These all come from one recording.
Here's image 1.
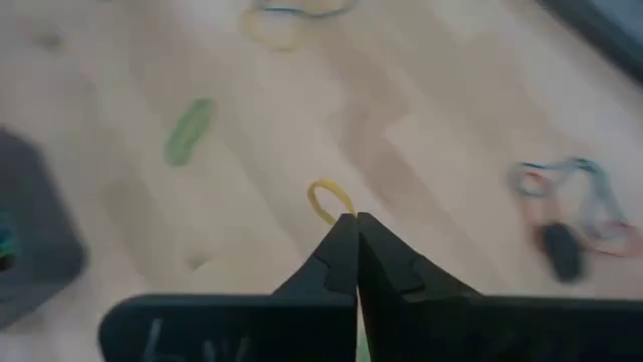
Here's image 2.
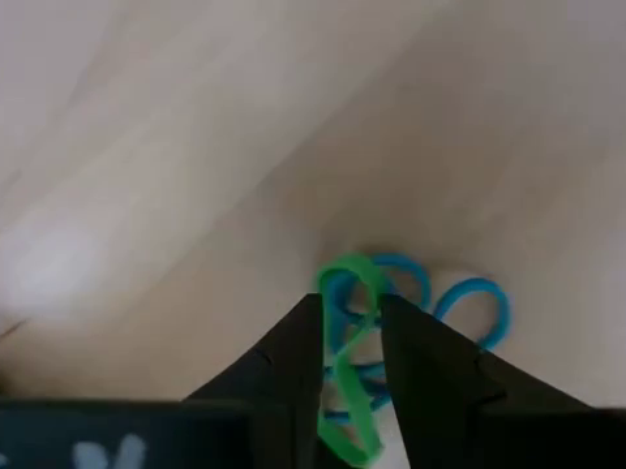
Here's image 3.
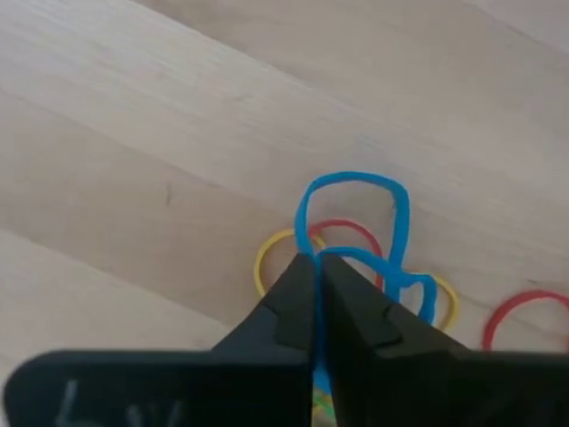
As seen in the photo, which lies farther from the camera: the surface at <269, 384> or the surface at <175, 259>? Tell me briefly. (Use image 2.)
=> The surface at <175, 259> is further.
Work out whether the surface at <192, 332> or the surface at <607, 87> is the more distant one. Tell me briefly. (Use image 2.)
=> The surface at <192, 332> is further away.
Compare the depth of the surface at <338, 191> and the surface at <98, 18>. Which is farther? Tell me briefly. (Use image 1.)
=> The surface at <98, 18>, it's more distant.
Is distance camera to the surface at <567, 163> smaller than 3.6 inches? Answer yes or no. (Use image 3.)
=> No.
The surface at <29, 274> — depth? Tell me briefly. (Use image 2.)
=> I'd estimate 4.9 inches.
